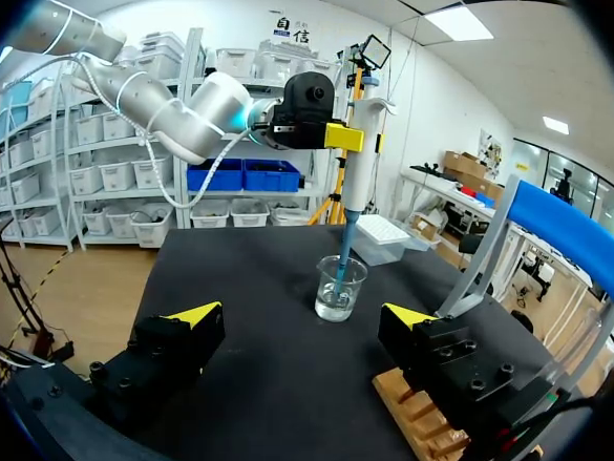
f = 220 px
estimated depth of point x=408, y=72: 2066 millimeters
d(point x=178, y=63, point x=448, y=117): 3489 millimeters
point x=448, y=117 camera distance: 2529 millimeters
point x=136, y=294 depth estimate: 1103 millimeters
